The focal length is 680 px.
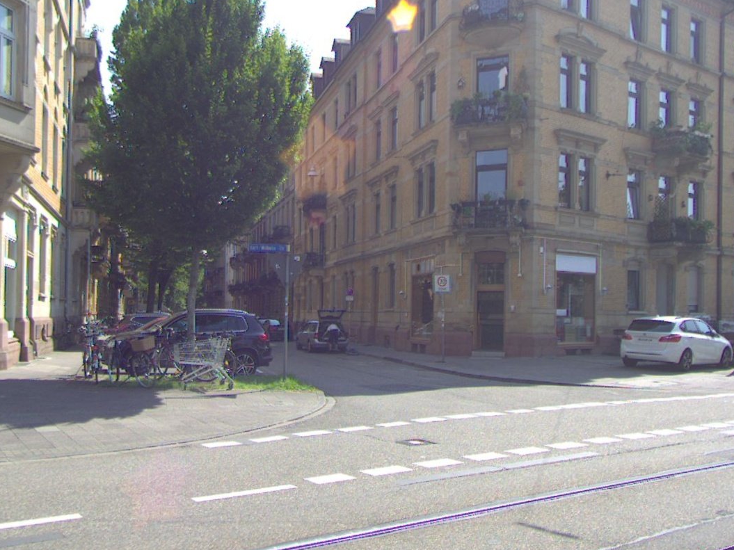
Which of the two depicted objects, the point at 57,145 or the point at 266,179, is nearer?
the point at 266,179

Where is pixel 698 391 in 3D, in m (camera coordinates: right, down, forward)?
(6.49, 2.26, 14.64)

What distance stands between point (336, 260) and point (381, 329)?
902cm

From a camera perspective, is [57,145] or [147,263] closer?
[57,145]

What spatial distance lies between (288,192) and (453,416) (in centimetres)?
4782

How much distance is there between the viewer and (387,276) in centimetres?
3382

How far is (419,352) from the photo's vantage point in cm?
2557

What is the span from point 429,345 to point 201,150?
16308 millimetres

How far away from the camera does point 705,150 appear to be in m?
31.9

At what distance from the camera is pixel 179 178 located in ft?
42.4

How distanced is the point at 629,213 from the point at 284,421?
954 inches

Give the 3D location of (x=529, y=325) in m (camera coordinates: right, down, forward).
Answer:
(5.72, 1.76, 25.79)

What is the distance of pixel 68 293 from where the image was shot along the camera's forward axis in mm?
29733

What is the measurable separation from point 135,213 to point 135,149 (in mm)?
1640

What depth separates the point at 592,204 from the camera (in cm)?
2842

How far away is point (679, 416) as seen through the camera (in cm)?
1067

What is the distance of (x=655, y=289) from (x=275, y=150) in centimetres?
2391

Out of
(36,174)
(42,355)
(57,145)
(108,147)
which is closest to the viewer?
(108,147)

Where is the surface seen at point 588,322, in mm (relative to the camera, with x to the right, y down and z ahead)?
(8529, 1847, 28258)

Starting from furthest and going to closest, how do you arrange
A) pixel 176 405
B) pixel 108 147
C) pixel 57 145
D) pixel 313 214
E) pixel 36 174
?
pixel 313 214 → pixel 57 145 → pixel 36 174 → pixel 108 147 → pixel 176 405

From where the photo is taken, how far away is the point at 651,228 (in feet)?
101

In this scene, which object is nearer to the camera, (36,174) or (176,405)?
(176,405)

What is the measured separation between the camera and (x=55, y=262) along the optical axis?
26.5 metres
